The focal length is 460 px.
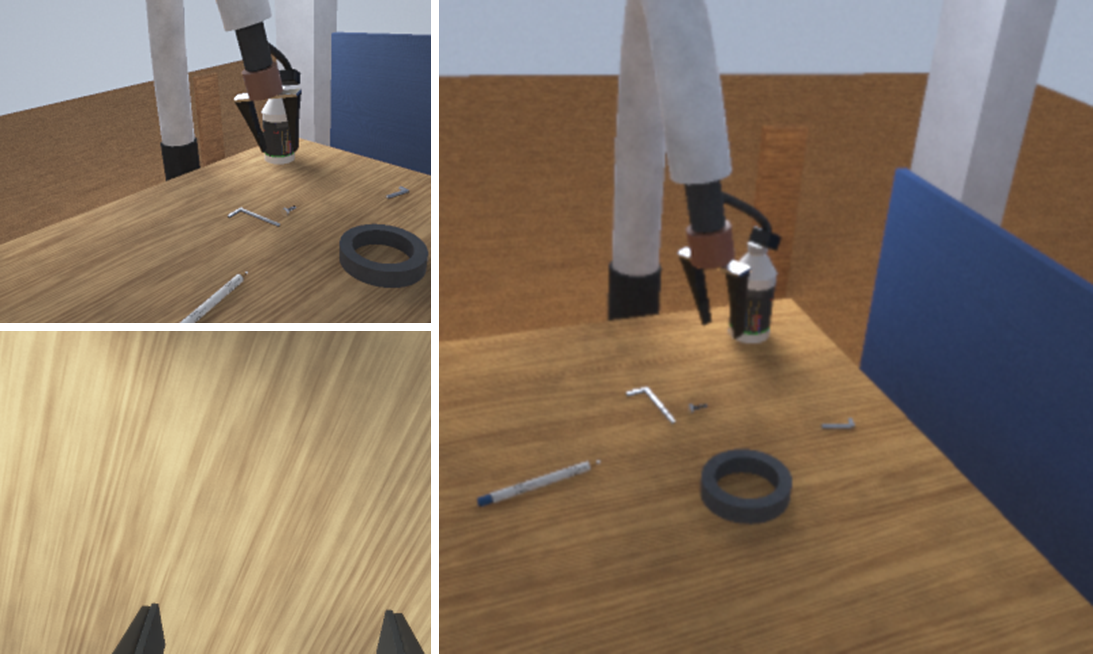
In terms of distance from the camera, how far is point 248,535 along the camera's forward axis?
190 millimetres

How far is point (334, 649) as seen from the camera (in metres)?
0.212

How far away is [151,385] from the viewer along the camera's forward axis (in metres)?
0.169

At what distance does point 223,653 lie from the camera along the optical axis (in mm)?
211
